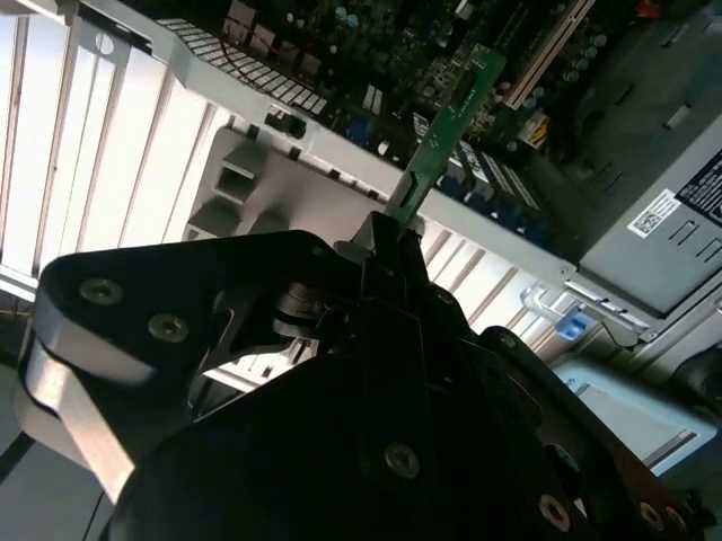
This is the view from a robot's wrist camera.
quick q: the motherboard near (373, 44) farther from cam than the ram near (450, 113)? yes
Estimate the distance from the camera to the spot at pixel (643, 173). No need to be exact. Say it as you would aloud. twenty-three centimetres
The spot at pixel (45, 258) — depth? No need to be exact. Say it as you would aloud. forty-eight centimetres
Between the spot at pixel (525, 378) and the spot at pixel (446, 502), what's closest to the camera? the spot at pixel (446, 502)
How far does the spot at pixel (156, 33) lie from the point of view of this shot? No need to be exact. Say it as you would aloud. twenty-one centimetres
